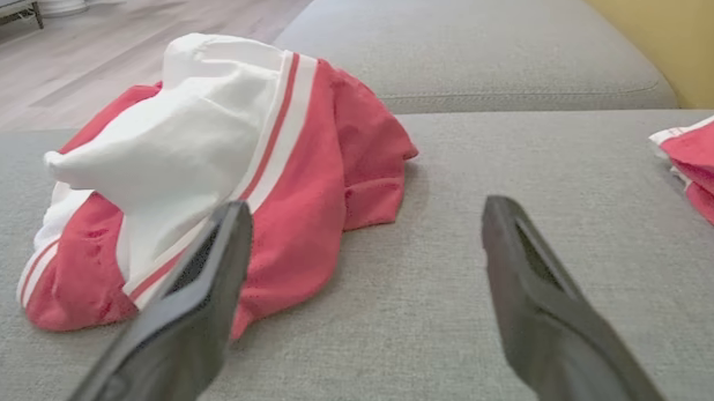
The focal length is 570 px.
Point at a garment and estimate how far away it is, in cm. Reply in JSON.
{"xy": [258, 127], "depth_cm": 26.9}
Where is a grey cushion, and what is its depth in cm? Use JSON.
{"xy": [463, 31], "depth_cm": 74.7}
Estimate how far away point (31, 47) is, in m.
2.546
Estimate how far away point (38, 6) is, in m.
2.920
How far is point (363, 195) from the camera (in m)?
0.317
